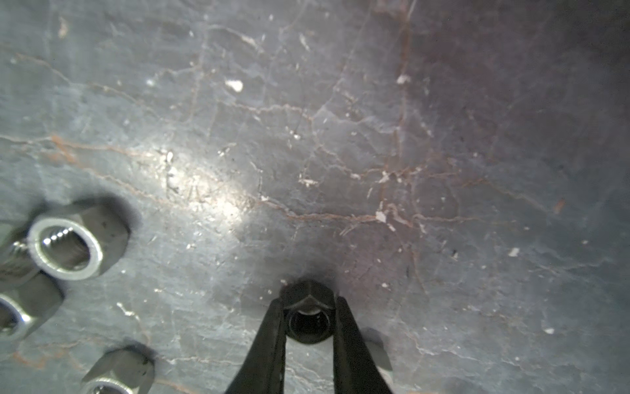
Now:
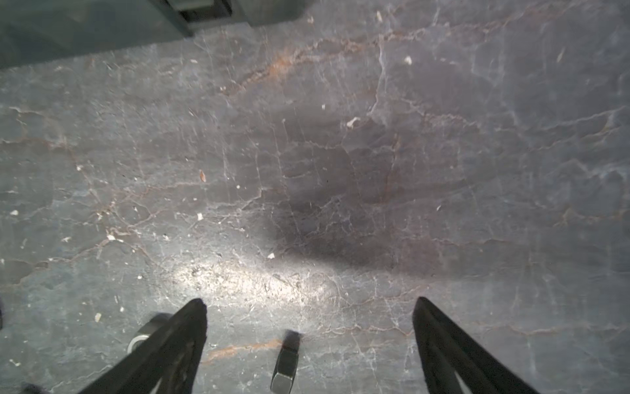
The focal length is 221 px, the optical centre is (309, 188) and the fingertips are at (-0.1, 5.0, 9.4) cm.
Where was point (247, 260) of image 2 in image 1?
[523, 324]
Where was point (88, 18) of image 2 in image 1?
out of view
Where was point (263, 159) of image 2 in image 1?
out of view
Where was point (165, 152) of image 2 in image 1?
[544, 141]
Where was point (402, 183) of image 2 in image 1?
out of view
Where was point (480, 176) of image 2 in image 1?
out of view
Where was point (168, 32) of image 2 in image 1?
out of view
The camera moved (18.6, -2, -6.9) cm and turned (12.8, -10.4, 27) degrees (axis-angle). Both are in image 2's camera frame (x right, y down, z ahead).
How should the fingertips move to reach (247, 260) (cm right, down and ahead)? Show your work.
Match in image 1: (523, 324)
Lens distortion: small
Corrected for the turn = (523, 324) rotated by (-12.8, 10.4, -27) degrees = (739, 269)
Shift in x = 739 - 247 = 492 px
Pixels from centre = 739 - 309 = 430 px
Depth = (focal length · move right - pixels from centre · move ahead) / shift = (221 · 18.6 - 430 · (-6.9)) / 492 = (4110.6 - (-2967)) / 492 = 7077.6 / 492 = 14.4 cm
Right of the camera ≈ -4.0 cm
Down from the camera ≈ 4.4 cm
Offset = (right, down, depth) - fingertips = (-4.0, 4.4, 14.4) - (-0.1, 5.0, 9.4) = (-3.9, -0.6, 5.0) cm
Between the fingers? no
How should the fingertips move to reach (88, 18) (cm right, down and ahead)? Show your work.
Match in image 1: out of view, so can't triangulate
Depth ≈ 10.6 cm
Right of the camera ≈ -10.7 cm
Down from the camera ≈ -7.7 cm
Offset = (right, down, depth) - fingertips = (-10.7, -7.7, 10.6) - (-0.1, 5.0, 9.4) = (-10.6, -12.7, 1.2) cm
Between the fingers? no
